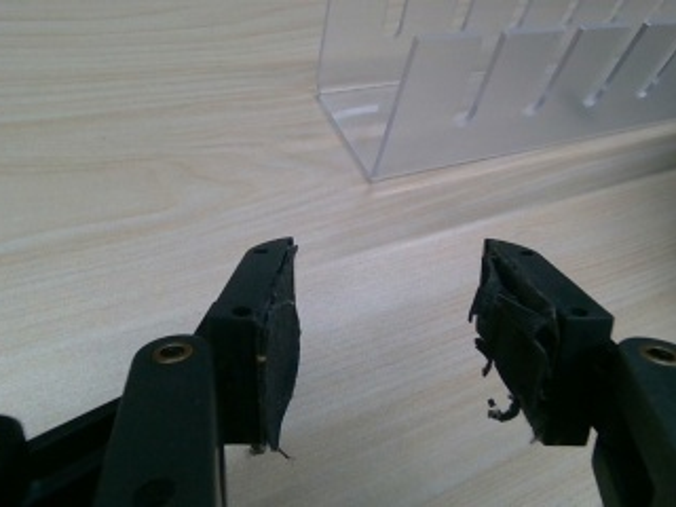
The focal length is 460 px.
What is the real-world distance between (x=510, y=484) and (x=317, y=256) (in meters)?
0.10

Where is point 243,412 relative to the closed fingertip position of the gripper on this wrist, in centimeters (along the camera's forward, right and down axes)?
(-3.5, -2.9, 1.9)

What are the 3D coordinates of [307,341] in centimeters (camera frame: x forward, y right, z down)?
(15.7, -1.0, 3.0)

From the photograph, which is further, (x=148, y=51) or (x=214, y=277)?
(x=148, y=51)

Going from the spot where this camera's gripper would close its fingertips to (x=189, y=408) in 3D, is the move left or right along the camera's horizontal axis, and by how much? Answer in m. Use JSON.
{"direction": "left", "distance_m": 0.032}

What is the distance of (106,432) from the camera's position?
68 mm

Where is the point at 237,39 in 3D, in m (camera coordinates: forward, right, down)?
(0.259, -0.056, -0.121)

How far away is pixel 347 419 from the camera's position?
5.67 inches

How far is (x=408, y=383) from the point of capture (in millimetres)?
154

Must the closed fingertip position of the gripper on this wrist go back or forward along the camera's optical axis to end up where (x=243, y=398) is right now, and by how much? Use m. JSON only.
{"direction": "back", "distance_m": 0.036}

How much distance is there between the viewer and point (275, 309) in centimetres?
8.2

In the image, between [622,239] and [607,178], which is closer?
[622,239]

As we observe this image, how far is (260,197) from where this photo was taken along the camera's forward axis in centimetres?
19.2

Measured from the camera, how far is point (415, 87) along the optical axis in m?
0.17

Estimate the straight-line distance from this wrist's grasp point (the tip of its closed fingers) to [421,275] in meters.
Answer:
0.07

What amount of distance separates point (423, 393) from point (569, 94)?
15.3 centimetres

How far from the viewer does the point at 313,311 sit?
0.541ft

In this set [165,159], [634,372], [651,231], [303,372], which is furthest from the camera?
[651,231]

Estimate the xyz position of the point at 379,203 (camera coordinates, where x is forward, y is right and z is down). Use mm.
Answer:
(202, 18, -22)

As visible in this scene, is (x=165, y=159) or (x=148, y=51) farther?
(x=148, y=51)

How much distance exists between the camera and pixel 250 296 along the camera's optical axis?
0.08 m

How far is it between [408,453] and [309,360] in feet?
0.14

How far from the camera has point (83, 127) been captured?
0.655 feet

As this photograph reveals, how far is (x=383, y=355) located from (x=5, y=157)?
16.6 cm

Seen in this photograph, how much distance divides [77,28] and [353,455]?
248 mm

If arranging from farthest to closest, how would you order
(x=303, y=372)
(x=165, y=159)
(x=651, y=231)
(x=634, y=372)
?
(x=651, y=231) > (x=165, y=159) > (x=303, y=372) > (x=634, y=372)
